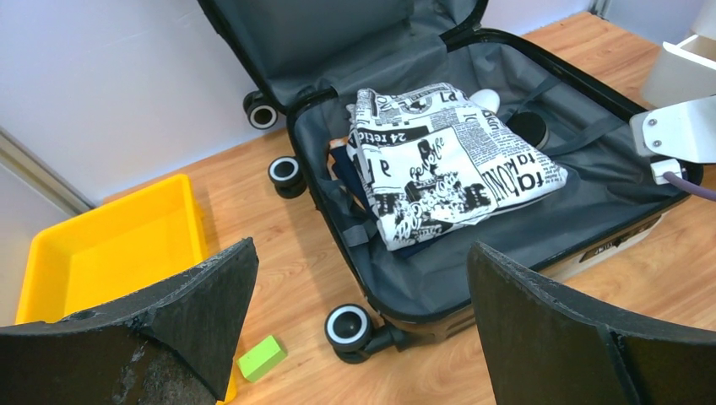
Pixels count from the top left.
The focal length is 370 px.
(1) Give me the side offset to the folded newsprint-pattern cloth at [447, 169], measured from the fingertips.
1) 10.5cm right
2) 10.5cm left
Solution: 1
(2) How far does the green block at [261, 357] sit to either side of the jaws?
1) 12.0cm left
2) 12.0cm right
Solution: 1
(3) To get my fingers lined up with the black wheel at [349, 327], which way and how far do I move sideways?
Solution: 1.7cm left.
